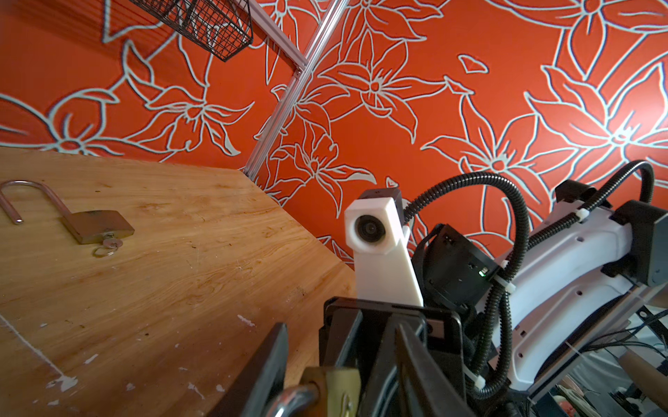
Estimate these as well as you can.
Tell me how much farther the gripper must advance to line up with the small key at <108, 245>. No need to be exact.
0.19 meters or so.
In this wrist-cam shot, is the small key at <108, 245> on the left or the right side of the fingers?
My answer: left.
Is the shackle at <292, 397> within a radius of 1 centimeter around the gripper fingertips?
no
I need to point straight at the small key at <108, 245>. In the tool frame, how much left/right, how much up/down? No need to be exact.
You'd move 0.30 meters left and 0.10 meters down.
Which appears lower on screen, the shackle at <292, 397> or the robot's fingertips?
The shackle at <292, 397> is lower in the picture.
